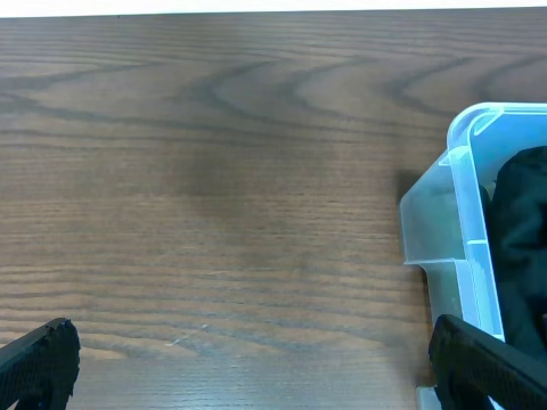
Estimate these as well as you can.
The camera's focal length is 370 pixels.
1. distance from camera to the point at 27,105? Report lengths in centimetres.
about 35.7 cm
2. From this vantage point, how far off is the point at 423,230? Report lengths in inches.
about 11.8 in
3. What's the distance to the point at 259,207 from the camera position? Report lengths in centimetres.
about 35.0 cm
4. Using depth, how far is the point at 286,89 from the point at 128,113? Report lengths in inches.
about 6.4 in
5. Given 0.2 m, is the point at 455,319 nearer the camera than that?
yes
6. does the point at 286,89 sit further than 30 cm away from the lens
yes
